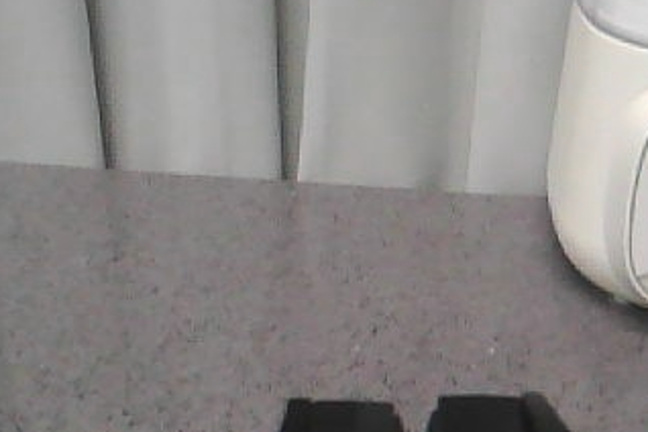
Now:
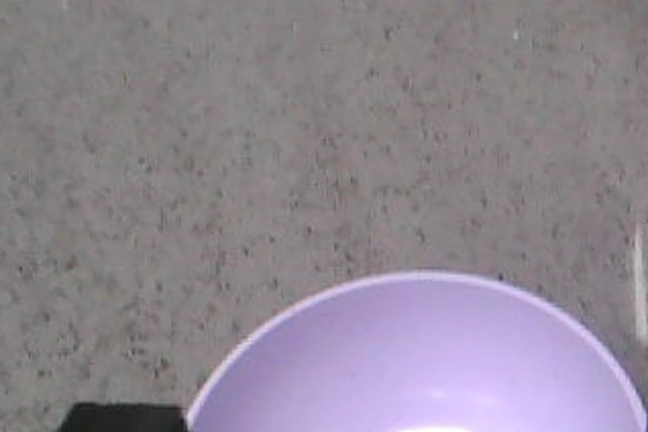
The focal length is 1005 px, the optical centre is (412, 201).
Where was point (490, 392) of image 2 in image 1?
out of view
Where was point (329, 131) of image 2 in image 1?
hidden
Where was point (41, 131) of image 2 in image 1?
[36, 373]
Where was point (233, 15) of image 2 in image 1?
[235, 294]
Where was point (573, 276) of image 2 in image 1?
out of view
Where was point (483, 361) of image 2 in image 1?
out of view
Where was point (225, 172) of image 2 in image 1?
out of view
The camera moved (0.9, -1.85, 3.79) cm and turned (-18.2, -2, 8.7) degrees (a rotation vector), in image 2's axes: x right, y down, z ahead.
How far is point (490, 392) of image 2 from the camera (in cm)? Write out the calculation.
Same point in image 1: out of view, so can't triangulate
Depth ≈ 32.5 cm
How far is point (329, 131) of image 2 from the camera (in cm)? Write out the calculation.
Same point in image 1: hidden, so can't triangulate
Depth ≈ 47.0 cm
